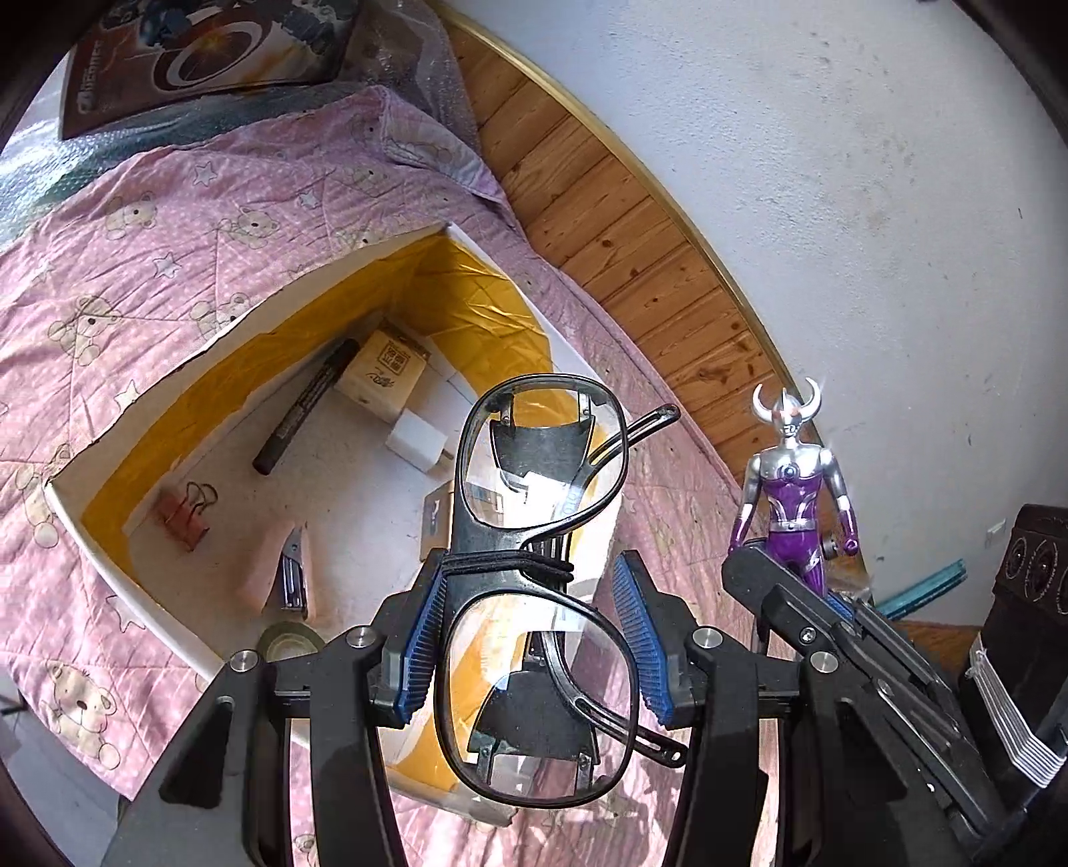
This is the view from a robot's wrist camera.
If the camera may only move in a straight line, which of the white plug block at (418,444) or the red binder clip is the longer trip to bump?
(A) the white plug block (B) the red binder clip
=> A
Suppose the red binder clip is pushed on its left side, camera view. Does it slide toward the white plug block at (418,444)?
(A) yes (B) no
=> A
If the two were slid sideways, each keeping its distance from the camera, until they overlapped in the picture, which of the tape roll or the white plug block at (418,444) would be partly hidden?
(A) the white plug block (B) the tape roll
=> A
